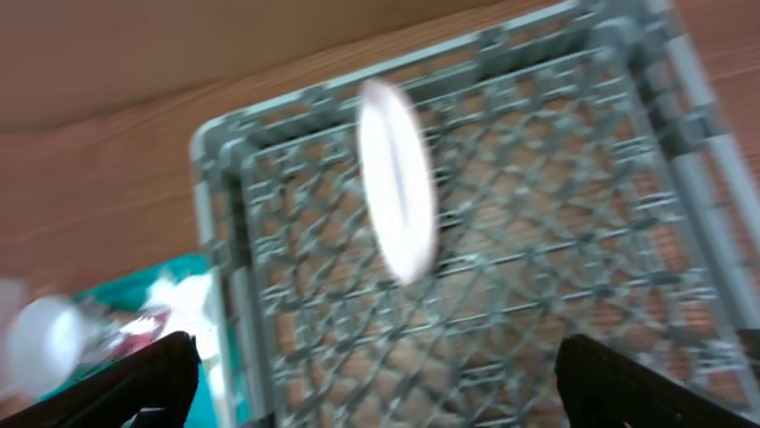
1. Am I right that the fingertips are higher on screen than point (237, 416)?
Yes.
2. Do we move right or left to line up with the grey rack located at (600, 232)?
The answer is right.
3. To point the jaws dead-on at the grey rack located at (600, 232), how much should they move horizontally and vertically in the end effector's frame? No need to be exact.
The sideways and vertical offset from the gripper's axis to the grey rack located at (600, 232) is 9 in to the right and 5 in down.
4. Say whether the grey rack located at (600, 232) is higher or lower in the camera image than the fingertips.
The grey rack located at (600, 232) is higher in the camera image.
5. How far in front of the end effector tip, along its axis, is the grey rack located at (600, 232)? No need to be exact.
The grey rack located at (600, 232) is 11 in ahead.
